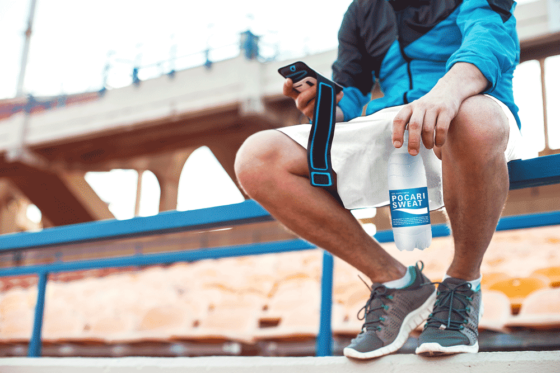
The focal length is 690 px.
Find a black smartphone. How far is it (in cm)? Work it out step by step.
Pixel: (303, 76)
Opposite edges: (278, 69), (341, 89)
Apparent span = √((341 − 278)² + (89 − 69)²) = 66 px
True span ≈ 12.6 cm
Distance from the camera = focal length × true span / apparent span = 690 × 12.6 / 66 = 131.7 cm
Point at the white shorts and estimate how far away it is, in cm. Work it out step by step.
Pixel: (375, 151)
Opposite edges: (278, 130), (525, 153)
Apparent span = √((525 − 278)² + (153 − 130)²) = 248 px
True span ≈ 46.2 cm
Distance from the camera = focal length × true span / apparent span = 690 × 46.2 / 248 = 128.5 cm
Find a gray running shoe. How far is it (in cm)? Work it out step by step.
Pixel: (392, 316)
Opposite edges: (354, 357), (427, 277)
Apparent span = √((427 − 354)² + (357 − 277)²) = 108 px
True span ≈ 19.4 cm
Distance from the camera = focal length × true span / apparent span = 690 × 19.4 / 108 = 123.9 cm
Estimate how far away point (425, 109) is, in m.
1.095
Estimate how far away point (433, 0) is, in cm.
135.8
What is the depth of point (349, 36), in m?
1.493
